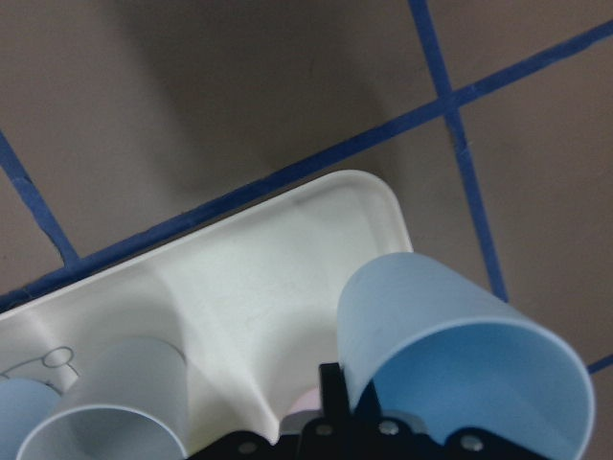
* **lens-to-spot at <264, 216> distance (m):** 0.268
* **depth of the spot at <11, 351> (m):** 0.266
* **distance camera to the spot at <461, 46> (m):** 0.262
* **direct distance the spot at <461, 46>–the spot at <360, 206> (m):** 0.111
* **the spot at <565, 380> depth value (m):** 0.147
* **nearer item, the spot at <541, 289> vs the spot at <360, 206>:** spot at <360, 206>
